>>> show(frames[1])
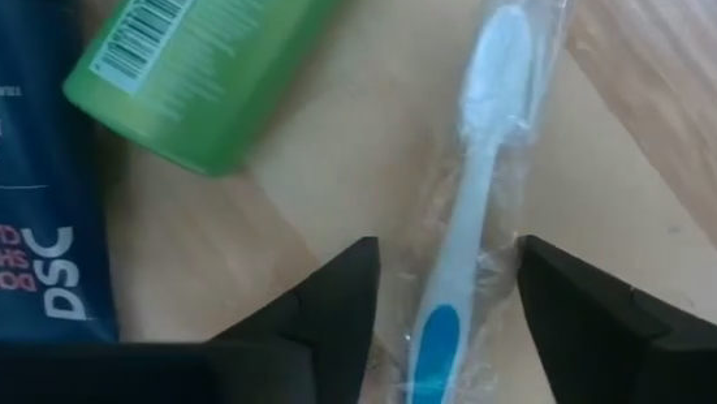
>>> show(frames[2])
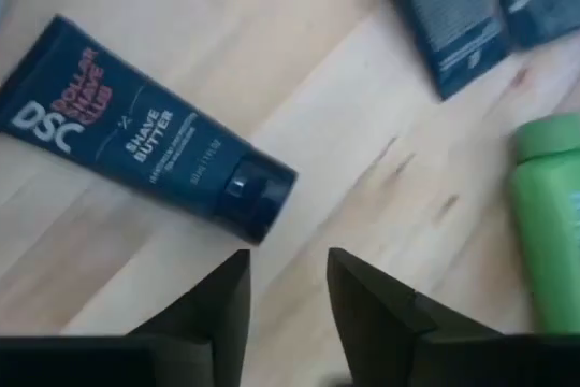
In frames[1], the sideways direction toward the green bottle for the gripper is left.
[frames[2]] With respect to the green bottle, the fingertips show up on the left side of the frame.
